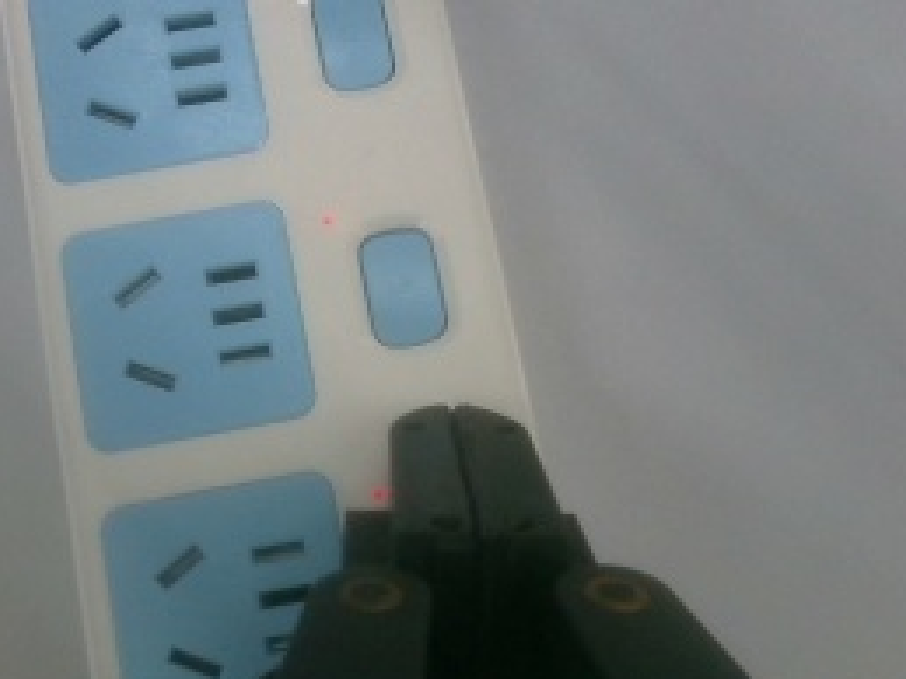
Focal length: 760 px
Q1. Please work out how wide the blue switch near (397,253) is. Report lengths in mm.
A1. 11 mm.

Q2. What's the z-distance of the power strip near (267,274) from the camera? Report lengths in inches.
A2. 4.5 in.

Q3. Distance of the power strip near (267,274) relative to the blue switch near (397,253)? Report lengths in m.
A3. 0.020 m.

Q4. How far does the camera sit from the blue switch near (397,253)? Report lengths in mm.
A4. 115 mm.

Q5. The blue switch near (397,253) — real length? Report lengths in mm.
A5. 17 mm.

